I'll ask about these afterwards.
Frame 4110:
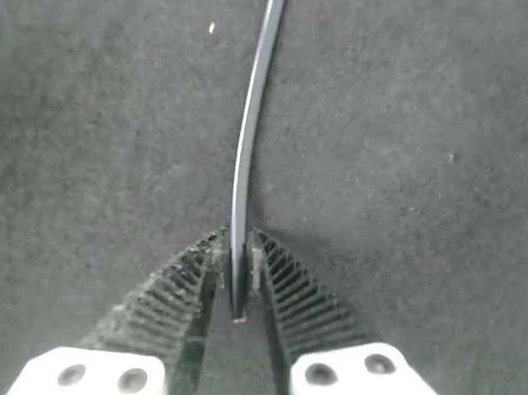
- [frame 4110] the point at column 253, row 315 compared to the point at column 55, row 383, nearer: the point at column 55, row 383
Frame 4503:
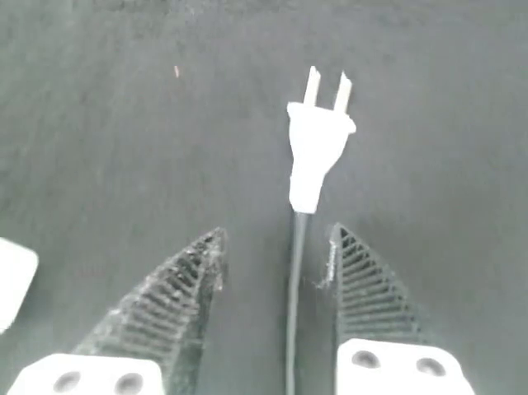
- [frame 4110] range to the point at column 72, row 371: 7.2 cm
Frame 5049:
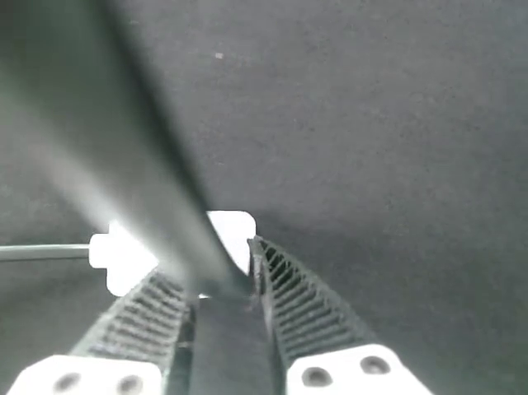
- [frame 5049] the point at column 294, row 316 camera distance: 9.2 cm
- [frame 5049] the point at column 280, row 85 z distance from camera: 14.0 cm
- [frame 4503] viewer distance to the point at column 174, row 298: 9.3 cm
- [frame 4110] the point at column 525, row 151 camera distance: 11.1 cm
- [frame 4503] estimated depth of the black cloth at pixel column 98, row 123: 14.2 cm
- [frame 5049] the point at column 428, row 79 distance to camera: 13.6 cm
